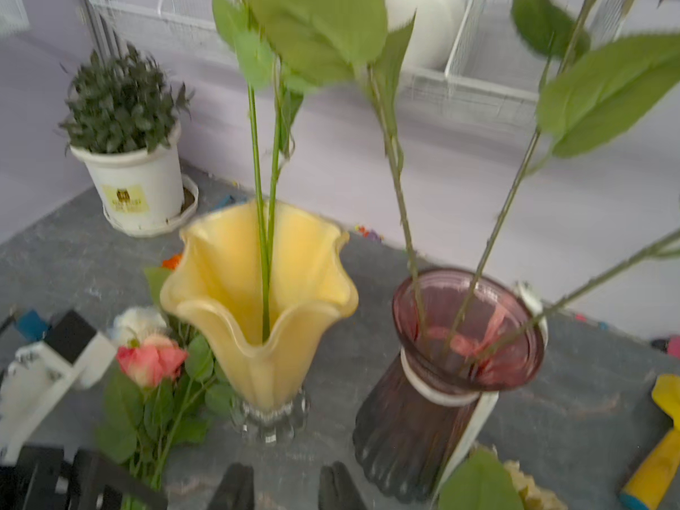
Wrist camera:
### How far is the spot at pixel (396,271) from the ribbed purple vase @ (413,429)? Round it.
about 0.32 m

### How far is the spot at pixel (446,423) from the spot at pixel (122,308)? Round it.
about 0.44 m

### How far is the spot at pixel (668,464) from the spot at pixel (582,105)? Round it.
about 0.38 m

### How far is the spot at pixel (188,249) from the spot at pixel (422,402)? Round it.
about 0.21 m

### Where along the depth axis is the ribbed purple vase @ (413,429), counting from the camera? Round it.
about 0.32 m

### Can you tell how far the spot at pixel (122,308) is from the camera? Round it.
about 0.50 m

